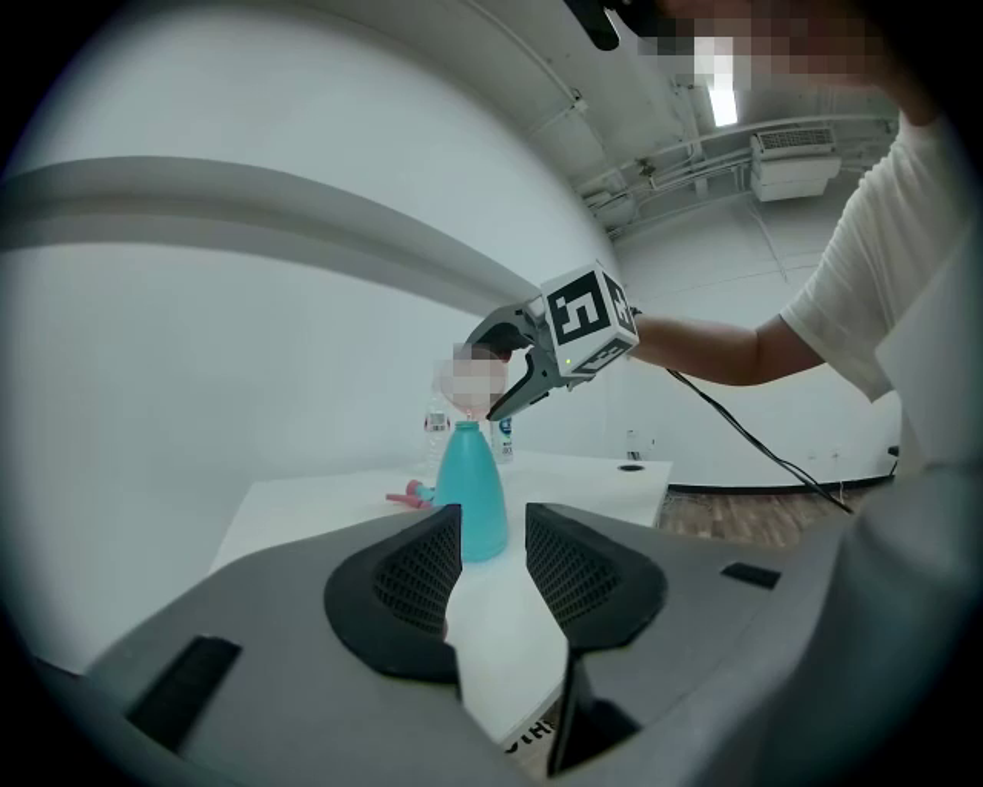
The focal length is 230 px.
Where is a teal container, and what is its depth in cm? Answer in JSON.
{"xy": [469, 481], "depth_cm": 21.3}
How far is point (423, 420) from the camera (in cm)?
71.3
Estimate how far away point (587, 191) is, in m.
1.788
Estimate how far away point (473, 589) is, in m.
0.159
